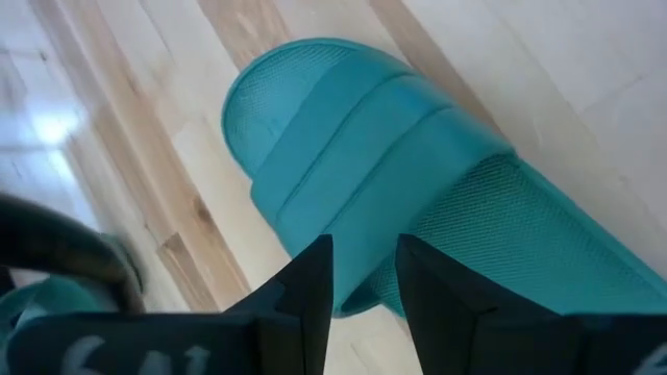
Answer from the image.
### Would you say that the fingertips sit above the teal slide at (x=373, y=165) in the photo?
no

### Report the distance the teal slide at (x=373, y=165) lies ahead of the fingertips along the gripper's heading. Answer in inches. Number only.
1

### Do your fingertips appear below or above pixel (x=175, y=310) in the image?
above

